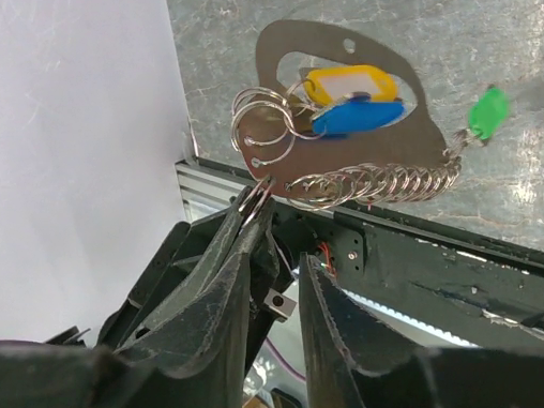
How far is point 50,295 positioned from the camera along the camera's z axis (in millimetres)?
743

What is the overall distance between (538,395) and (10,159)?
736mm

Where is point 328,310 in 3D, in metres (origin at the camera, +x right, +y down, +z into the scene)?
(0.012, 0.022, 0.097)

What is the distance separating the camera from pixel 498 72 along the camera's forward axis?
0.398 metres

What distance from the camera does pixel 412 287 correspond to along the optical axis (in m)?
0.555

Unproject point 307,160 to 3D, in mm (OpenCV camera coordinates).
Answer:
(15, -18, 188)

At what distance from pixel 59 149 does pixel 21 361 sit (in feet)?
2.412

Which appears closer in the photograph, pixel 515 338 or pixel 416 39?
pixel 416 39

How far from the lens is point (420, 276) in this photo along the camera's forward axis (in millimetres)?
542

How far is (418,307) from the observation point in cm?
56.1

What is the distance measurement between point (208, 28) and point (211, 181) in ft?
0.822

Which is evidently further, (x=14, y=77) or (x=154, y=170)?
(x=154, y=170)

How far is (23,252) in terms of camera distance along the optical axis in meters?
0.696

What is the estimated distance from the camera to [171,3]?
2.238 ft

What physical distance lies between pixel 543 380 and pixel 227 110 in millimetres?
675

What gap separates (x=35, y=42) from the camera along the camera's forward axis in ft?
2.102

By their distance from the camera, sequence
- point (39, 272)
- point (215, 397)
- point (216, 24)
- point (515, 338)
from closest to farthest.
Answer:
point (215, 397)
point (515, 338)
point (216, 24)
point (39, 272)

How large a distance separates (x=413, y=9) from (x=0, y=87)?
1.753 ft

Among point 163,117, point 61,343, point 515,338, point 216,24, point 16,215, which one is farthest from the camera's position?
point 163,117

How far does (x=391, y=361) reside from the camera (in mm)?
69

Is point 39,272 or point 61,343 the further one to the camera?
point 39,272

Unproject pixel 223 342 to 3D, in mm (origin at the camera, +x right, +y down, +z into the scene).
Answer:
(-9, 25, 83)

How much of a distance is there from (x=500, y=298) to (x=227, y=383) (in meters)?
0.467
